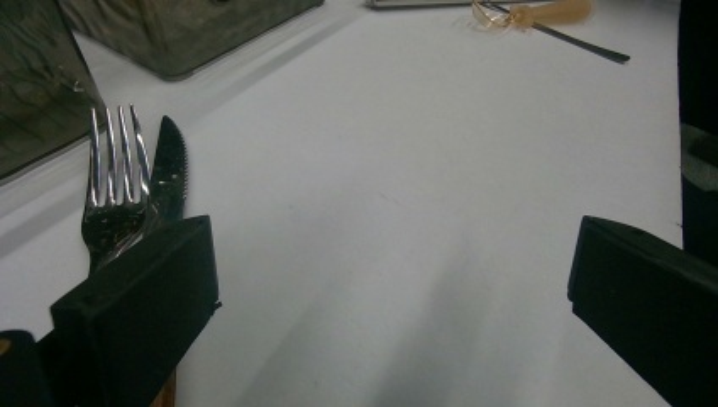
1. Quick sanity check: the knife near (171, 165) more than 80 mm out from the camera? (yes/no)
Yes.
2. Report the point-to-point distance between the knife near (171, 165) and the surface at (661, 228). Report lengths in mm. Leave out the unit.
239
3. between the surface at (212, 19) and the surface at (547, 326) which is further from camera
surface at (212, 19)
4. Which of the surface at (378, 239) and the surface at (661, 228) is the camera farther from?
surface at (661, 228)
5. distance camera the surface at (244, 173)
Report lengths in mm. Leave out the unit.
170
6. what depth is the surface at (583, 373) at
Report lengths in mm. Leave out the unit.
134
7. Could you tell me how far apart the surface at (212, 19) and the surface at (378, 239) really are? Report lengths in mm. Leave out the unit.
153
